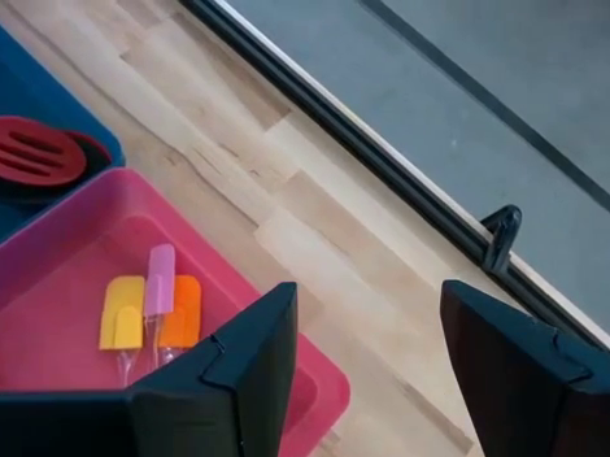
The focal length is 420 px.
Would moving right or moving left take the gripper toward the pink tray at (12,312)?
left
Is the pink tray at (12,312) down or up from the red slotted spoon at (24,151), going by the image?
down
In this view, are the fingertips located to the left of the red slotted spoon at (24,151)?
nope
